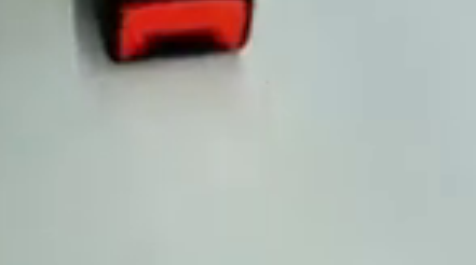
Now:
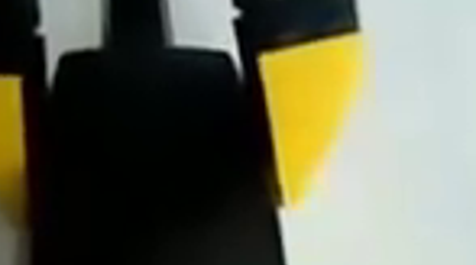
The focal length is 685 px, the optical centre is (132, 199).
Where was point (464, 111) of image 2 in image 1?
out of view
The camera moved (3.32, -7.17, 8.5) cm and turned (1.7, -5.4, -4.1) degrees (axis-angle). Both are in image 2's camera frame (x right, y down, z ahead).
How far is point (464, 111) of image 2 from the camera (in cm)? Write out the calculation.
Same point in image 1: out of view, so can't triangulate
Depth by eye ≈ 18.4 cm
